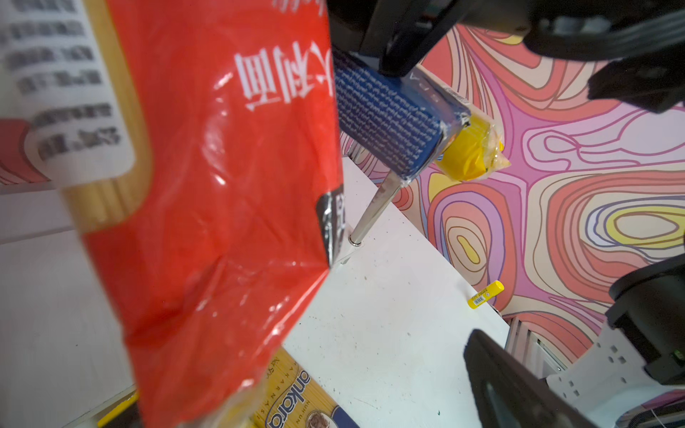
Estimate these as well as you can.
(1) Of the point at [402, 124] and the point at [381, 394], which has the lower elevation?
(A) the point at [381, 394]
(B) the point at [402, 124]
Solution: A
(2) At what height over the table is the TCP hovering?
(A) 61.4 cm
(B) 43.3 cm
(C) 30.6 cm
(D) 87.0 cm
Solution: C
